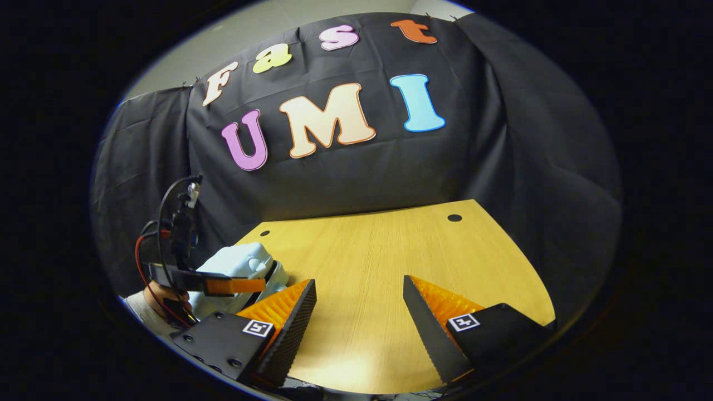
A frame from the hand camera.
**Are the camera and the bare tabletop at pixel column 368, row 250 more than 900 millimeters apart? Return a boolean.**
False

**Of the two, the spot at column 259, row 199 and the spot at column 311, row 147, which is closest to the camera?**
spot at column 311, row 147

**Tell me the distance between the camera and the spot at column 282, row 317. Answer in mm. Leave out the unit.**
86

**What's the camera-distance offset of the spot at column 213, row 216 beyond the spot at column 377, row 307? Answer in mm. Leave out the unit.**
451

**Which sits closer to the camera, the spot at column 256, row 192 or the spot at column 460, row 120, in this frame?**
spot at column 460, row 120

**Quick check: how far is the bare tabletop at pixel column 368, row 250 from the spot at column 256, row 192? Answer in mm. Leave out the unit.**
635

